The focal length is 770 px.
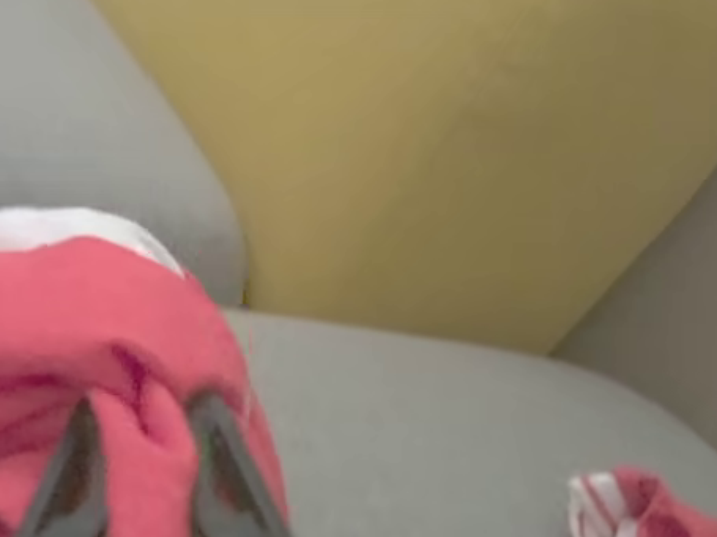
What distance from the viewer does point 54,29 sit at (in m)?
0.700

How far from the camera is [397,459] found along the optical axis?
1.190ft

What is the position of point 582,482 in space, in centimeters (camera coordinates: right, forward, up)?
(9.8, 37.3, -9.7)

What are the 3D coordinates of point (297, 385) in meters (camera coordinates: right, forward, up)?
(-0.029, 0.379, -0.057)

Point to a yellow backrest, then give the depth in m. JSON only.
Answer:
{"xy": [402, 33], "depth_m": 0.594}

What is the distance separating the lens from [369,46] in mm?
615

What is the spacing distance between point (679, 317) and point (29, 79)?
1.942ft

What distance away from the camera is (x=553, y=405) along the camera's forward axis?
540 mm

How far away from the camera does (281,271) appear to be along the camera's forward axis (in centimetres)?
65.7

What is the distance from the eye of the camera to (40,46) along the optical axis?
630 mm

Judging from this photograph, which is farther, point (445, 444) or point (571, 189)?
point (571, 189)

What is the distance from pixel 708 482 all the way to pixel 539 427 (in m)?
0.145

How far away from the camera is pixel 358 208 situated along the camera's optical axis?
613mm

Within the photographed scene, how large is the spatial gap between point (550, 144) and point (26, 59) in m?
0.400

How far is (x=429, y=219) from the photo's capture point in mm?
606

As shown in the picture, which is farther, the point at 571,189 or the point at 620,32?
the point at 571,189

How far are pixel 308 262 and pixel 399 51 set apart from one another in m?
0.170

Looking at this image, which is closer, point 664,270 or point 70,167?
point 70,167
